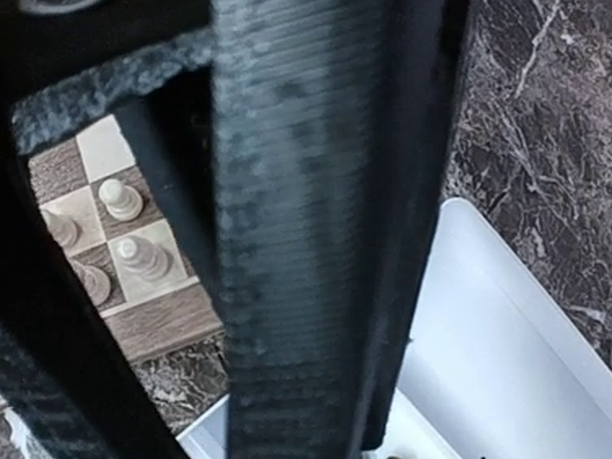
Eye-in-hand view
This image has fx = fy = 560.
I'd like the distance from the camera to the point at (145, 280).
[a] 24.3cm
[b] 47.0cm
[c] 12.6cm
a
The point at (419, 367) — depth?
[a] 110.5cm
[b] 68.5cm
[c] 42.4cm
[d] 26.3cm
d
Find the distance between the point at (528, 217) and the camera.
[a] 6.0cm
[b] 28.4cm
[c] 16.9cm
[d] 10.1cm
b
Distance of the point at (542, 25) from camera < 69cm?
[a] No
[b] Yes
b
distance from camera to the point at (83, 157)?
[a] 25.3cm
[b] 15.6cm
a
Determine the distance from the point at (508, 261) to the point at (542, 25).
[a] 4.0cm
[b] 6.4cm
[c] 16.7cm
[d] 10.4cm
c
